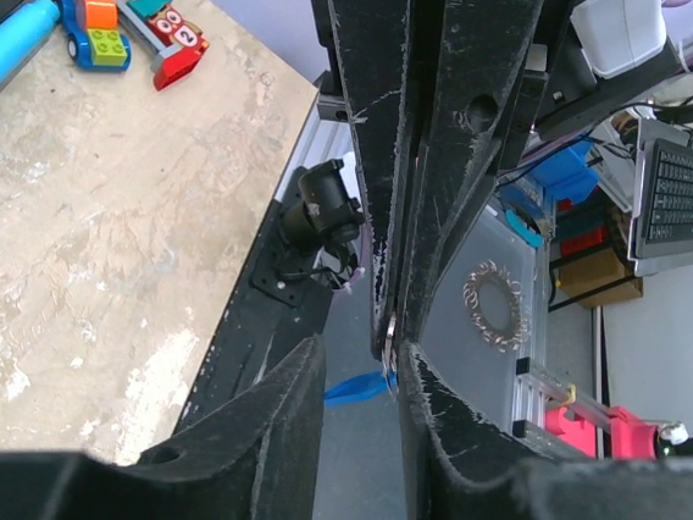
Give me the range from the camera to point <616, 419>. Roughly is fine. Write numbers in words.
Answer:
nine hundred ninety-two millimetres
Give me the range from the camera to point <547, 12>. Roughly is fine. Write numbers in words.
Answer:
one hundred forty-four millimetres
Give me the range from the camera to point <42, 238>. Roughly is fine. Write numbers in words.
Answer:
five hundred eighteen millimetres
Give me the range from the camera to point <189, 111>. Roughly is fine. Write numbers in words.
Answer:
six hundred seventy-one millimetres
Give me the range from the camera to point <669, 60>. Roughly is fine. Write numbers in words.
Answer:
three hundred ninety-one millimetres
Give me the range from the camera to point <264, 61>. Roughly is fine. Write numbers in words.
Answer:
seven hundred eighty-one millimetres
How far off is point <178, 276> from whoever took this picture? Roughly is fine. Write numbers in words.
Answer:
five hundred eighty-eight millimetres
